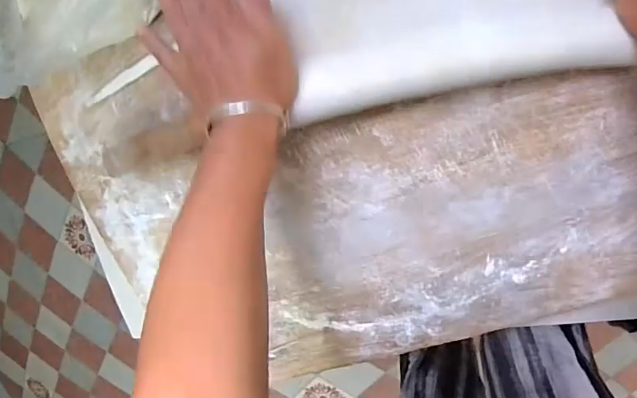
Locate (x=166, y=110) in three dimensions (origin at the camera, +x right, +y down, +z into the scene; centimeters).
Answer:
(-15.0, -8.5, 44.8)

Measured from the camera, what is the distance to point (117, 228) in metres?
0.516

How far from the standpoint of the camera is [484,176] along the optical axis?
0.430 meters

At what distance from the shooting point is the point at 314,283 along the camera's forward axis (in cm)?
51.0

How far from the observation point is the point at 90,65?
438 mm

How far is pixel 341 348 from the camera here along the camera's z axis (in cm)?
54.8

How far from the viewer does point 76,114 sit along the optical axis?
1.525ft

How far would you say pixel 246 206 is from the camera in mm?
318

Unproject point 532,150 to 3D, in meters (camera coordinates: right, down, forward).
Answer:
(0.191, -0.048, 0.411)

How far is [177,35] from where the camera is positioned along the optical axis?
13.87 inches

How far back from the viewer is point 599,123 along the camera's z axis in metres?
0.387

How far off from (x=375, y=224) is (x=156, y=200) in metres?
0.235

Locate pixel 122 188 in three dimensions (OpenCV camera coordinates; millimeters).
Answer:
(-215, -18, 496)

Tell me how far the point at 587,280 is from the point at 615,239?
0.190 ft
